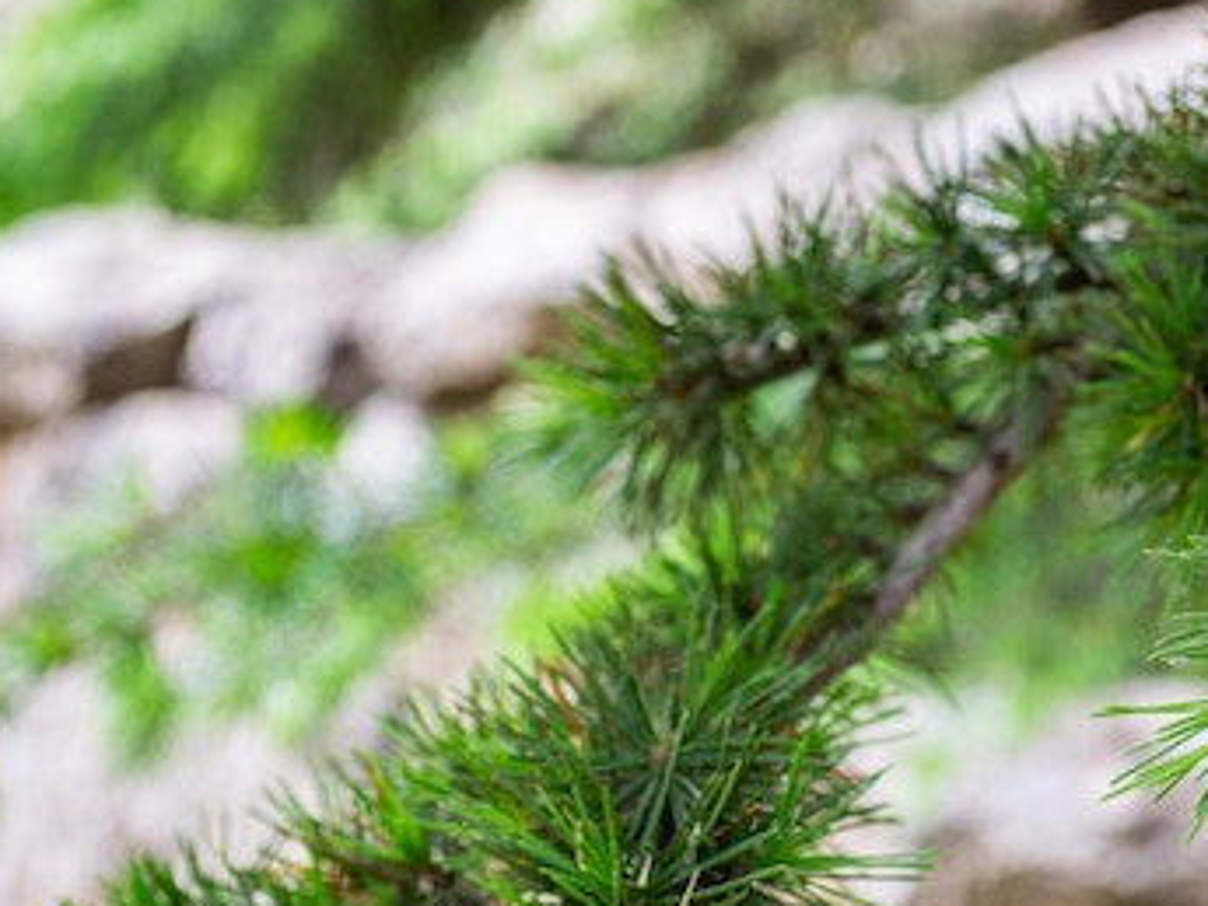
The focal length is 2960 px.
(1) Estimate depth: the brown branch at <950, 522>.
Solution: 77.0 centimeters.
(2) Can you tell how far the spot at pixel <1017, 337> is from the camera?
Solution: 76.9 centimeters.
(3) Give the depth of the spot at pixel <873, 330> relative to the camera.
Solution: 78.1 centimeters.
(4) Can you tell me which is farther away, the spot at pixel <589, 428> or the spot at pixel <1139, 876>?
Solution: The spot at pixel <1139, 876>.
